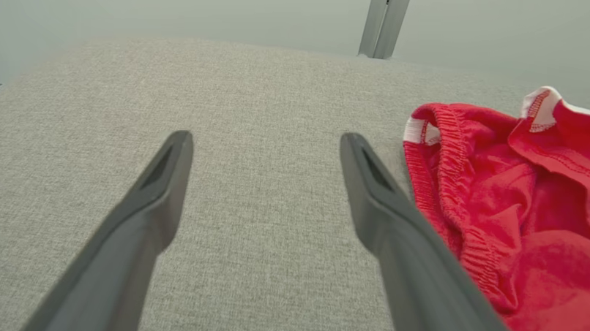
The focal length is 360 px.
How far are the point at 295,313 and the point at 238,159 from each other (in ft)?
0.370

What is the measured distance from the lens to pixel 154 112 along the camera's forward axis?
291mm

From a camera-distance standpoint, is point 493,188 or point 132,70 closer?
point 493,188

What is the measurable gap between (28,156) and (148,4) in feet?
1.814

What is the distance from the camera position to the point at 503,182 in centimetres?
23.5

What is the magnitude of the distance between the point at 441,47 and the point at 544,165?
0.592 metres

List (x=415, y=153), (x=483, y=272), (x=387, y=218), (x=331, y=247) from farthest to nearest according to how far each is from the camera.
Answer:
(x=415, y=153)
(x=331, y=247)
(x=483, y=272)
(x=387, y=218)

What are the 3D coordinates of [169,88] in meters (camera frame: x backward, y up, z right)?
(-0.324, 0.074, -0.120)

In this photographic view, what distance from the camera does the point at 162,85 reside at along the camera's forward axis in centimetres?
32.5

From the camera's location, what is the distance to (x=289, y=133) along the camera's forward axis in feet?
0.949

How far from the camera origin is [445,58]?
76.9cm

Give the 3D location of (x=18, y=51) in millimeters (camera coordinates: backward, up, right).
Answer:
(-728, 261, -640)

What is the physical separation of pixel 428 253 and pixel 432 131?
0.210 m

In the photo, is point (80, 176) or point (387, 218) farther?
point (80, 176)

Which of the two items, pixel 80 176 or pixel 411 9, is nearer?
pixel 80 176

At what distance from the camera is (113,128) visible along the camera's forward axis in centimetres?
27.2

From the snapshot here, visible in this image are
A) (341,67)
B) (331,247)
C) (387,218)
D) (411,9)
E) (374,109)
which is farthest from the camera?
(411,9)

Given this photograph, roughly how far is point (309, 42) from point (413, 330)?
0.734 metres

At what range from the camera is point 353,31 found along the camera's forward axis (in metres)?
0.730

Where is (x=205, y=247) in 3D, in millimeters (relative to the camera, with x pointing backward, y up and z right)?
(-207, -47, -52)

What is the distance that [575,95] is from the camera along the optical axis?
43.2 cm

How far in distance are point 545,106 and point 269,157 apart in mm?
184

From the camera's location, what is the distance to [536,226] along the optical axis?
0.724 ft
